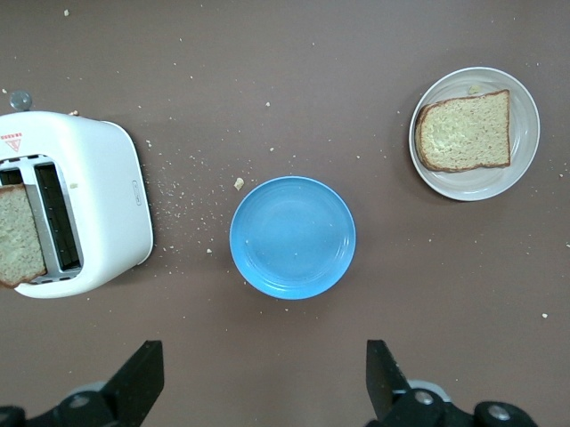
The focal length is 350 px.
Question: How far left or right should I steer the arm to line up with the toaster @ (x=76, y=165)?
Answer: Left: 0.233 metres

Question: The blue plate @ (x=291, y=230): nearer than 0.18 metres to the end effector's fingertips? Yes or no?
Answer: No

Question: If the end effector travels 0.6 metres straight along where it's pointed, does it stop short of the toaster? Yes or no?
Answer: No

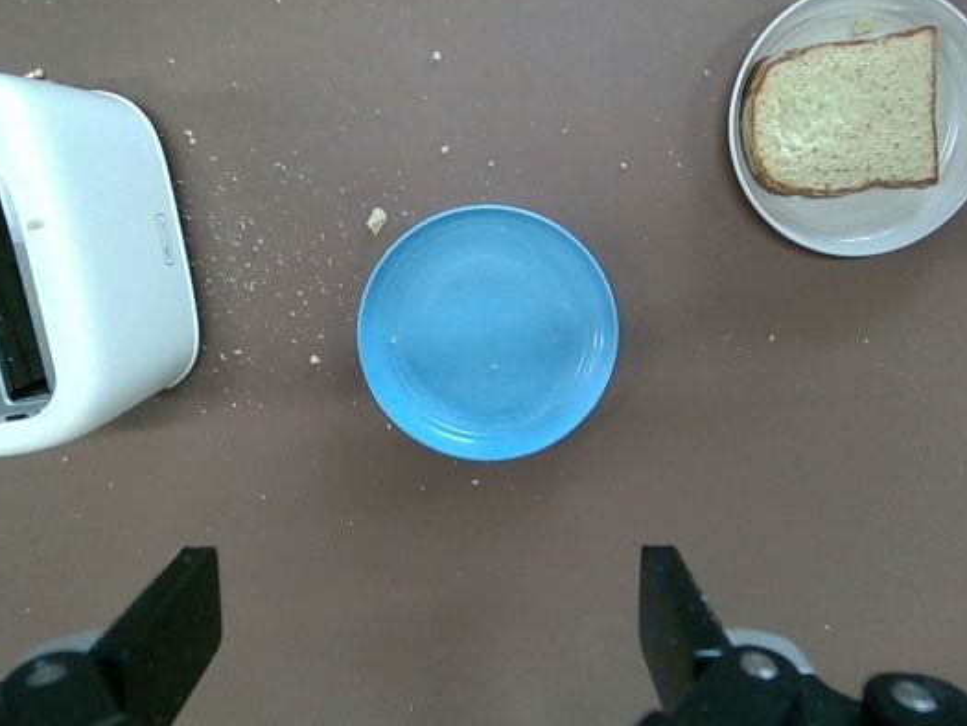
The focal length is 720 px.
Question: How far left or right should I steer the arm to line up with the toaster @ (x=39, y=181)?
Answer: Left: 0.233 metres

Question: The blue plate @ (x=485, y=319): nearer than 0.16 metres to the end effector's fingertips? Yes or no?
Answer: No

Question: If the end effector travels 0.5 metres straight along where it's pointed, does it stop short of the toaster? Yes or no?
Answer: No

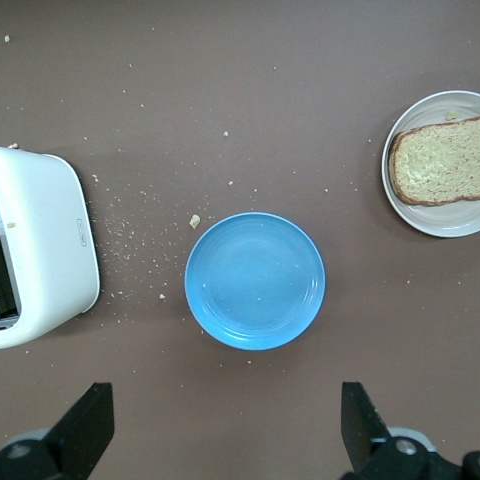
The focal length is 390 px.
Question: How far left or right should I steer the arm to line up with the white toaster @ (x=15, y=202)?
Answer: Left: 0.239 metres

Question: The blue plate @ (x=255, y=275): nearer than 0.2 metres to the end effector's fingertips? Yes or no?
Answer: No

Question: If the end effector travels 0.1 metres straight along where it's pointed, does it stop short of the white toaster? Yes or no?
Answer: Yes

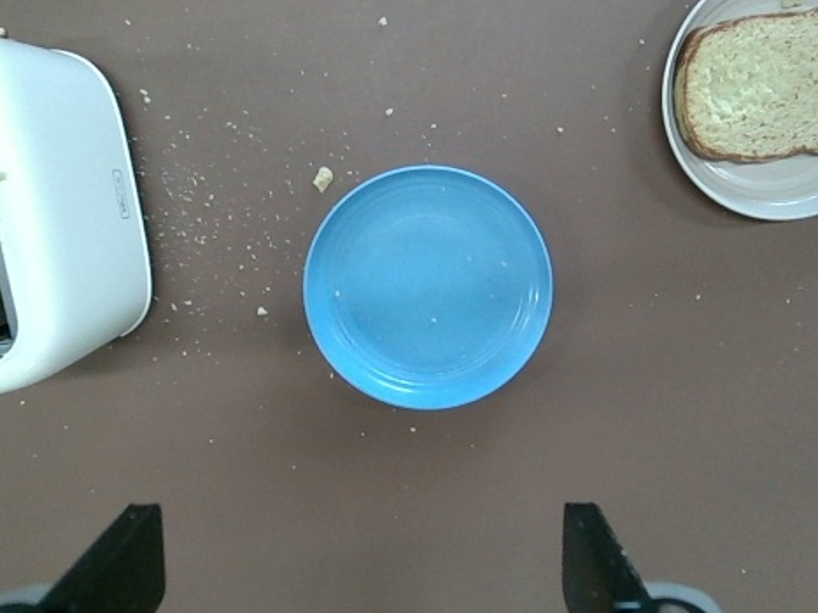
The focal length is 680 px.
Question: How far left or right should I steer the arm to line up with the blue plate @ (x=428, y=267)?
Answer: Right: 0.025 metres

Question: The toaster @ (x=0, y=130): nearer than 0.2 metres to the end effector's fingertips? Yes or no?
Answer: No

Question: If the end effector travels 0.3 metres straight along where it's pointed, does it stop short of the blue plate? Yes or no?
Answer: Yes

